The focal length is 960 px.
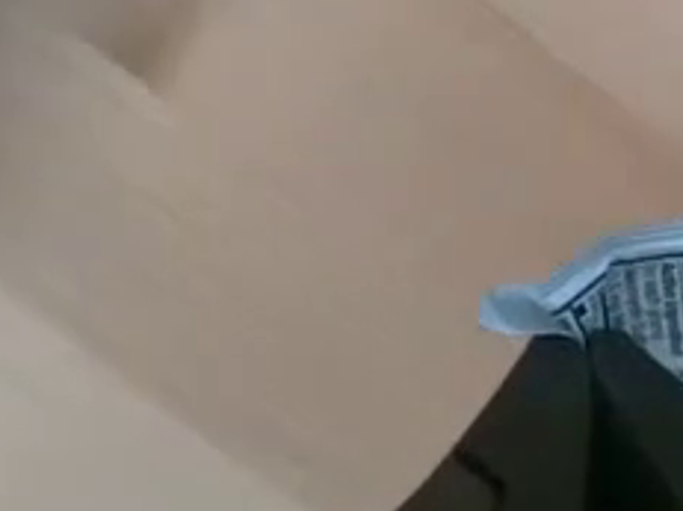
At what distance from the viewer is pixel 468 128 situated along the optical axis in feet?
0.530

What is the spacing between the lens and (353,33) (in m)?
0.162

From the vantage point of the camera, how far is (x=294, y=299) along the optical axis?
6.88 inches

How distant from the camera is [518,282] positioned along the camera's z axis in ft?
0.544

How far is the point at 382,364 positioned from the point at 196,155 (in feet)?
0.161

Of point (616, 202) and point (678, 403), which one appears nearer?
point (678, 403)

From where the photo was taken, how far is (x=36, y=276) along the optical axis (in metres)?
0.183

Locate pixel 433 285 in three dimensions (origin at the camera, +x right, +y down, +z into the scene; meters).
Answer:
(0.017, 0.005, 0.169)

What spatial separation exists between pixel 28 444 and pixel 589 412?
0.136m

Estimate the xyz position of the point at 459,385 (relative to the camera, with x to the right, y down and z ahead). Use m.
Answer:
(0.022, 0.023, 0.173)

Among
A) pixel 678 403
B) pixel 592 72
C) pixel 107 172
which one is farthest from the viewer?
pixel 107 172

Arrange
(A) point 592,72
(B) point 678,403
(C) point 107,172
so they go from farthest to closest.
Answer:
(C) point 107,172
(A) point 592,72
(B) point 678,403

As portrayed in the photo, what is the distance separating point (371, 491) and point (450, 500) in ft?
0.380

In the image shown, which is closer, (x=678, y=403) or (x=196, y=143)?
(x=678, y=403)

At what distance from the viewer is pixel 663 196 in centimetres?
15.8

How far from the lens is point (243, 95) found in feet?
0.550

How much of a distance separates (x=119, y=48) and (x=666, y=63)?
92mm

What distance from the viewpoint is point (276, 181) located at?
170 millimetres

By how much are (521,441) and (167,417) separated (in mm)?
119

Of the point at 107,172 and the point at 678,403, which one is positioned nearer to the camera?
the point at 678,403

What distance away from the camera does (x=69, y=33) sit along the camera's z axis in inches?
6.72

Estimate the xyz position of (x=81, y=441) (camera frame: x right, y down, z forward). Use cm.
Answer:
(-4.7, 3.4, 18.9)
